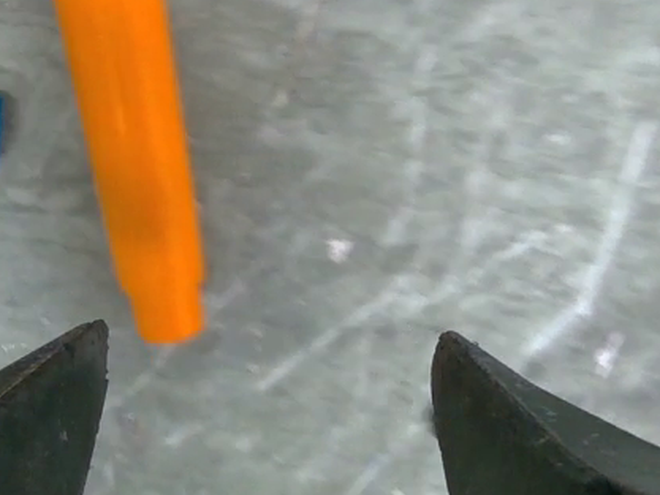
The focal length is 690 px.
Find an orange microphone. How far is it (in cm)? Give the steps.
Pixel: (122, 97)
Edge pixels: (80, 112), (181, 97)
Size in the image = sqrt((181 - 80)**2 + (112 - 97)**2) = 102 px
Actual size ~ 3.2 cm
Depth = focal length * actual size / size in the image = 690 * 3.2 / 102 = 21.6 cm
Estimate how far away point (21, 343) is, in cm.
25.2
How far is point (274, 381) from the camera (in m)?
0.296
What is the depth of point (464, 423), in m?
0.121
